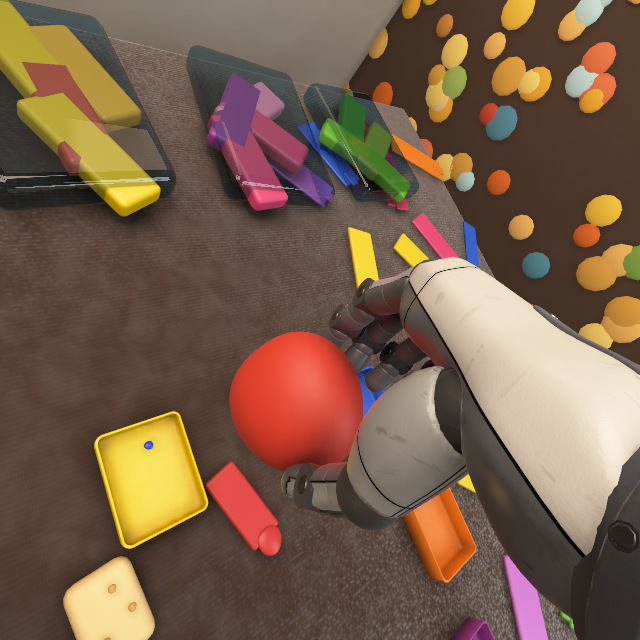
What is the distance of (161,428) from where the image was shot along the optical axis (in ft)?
1.647

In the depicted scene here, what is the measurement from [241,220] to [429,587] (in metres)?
0.709

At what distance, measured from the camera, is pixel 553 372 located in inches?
2.93

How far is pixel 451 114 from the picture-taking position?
1.477 m

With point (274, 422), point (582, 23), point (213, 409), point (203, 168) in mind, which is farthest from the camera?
point (582, 23)

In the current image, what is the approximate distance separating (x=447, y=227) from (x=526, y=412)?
3.708ft

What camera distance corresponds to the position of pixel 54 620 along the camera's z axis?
0.384m

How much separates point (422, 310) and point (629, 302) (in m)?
1.381

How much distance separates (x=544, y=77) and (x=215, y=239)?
1.227 m

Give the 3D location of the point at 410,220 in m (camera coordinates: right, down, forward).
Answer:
(0.243, -0.267, 1.024)

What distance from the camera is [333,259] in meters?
0.806

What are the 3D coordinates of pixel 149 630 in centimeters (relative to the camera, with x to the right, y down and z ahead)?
(-17.9, 32.6, 40.1)

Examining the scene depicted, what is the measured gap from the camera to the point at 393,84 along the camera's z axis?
1646 millimetres

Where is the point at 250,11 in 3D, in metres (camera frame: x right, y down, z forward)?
(-0.244, -1.084, 1.341)

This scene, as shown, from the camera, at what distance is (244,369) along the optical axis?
7.25 inches

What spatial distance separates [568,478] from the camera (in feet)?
0.209

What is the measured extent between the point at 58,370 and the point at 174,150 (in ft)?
1.443

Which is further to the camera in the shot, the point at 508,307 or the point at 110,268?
the point at 110,268

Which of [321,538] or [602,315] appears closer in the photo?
[321,538]

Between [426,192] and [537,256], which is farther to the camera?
[537,256]

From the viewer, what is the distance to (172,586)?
44.5 cm

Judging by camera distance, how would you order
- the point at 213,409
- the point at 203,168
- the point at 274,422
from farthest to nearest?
the point at 203,168 → the point at 213,409 → the point at 274,422

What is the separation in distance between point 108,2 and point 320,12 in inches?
28.94
